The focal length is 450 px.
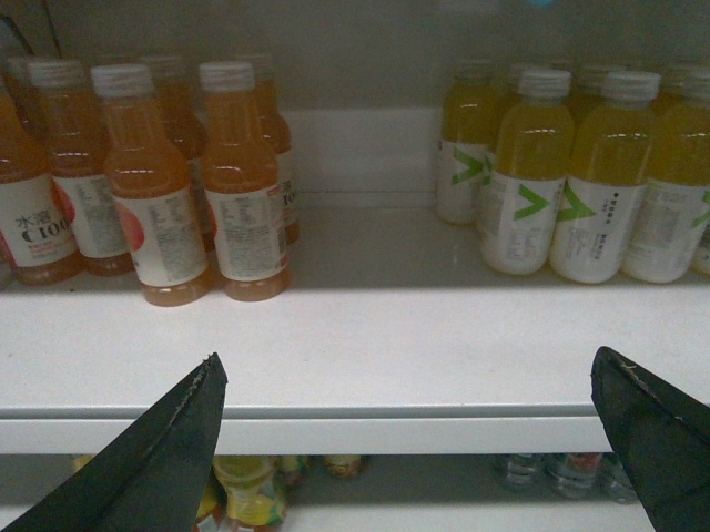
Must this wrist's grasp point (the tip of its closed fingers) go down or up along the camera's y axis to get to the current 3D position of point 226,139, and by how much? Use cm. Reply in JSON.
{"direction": "up", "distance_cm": 13.1}

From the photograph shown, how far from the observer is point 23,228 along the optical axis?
0.394 m

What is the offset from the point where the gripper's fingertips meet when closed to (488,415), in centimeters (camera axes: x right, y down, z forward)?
(7.4, 7.1, 20.4)

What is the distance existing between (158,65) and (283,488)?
0.455 m

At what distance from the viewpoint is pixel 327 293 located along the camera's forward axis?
41.8 centimetres

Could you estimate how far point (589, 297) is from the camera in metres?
0.411

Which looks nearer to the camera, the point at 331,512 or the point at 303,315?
the point at 303,315

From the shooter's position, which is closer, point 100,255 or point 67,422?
point 67,422

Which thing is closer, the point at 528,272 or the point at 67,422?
the point at 67,422

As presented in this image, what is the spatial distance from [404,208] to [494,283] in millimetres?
193

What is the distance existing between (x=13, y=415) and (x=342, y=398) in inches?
8.88

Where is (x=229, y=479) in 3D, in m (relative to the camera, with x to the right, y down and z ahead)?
(-0.135, 0.196, 0.429)

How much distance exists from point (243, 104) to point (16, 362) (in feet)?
0.869

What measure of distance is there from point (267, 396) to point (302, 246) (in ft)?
0.734

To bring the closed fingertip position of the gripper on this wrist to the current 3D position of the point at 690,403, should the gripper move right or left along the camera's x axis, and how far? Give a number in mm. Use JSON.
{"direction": "right", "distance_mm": 49}

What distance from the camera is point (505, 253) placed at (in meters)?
0.428

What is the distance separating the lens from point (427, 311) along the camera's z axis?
15.54 inches

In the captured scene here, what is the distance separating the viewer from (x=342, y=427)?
0.301 meters

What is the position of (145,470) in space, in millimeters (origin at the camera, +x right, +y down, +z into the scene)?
(-34, 30, 68)

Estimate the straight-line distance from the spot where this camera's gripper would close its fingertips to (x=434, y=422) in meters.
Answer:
0.217

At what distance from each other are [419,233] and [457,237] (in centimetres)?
4.4

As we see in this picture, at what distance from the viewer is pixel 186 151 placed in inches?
16.93

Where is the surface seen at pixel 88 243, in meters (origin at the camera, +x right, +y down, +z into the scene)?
(-0.266, -0.034, 0.419)

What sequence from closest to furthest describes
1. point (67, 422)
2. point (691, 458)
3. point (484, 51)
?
point (691, 458) → point (67, 422) → point (484, 51)

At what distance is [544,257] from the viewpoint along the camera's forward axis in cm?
43.3

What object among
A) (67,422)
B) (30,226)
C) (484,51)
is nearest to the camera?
(67,422)

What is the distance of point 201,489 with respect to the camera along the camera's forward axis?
0.290 ft
